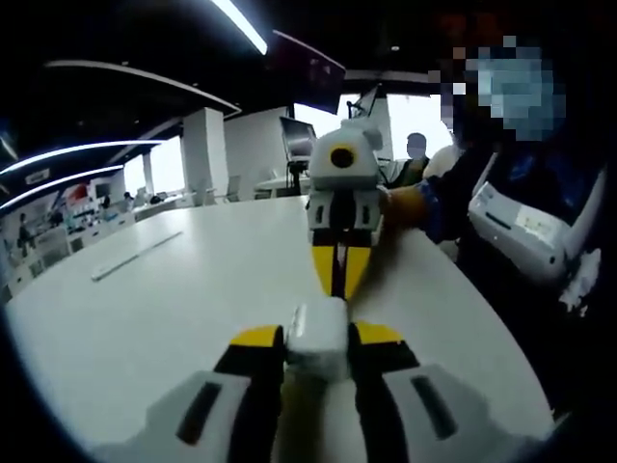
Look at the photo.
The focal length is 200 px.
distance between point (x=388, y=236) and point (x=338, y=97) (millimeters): 1108
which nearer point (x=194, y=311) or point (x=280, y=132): point (x=194, y=311)
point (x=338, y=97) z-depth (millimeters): 1055
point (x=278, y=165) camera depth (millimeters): 4650
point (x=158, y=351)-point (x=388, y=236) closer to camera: point (x=158, y=351)
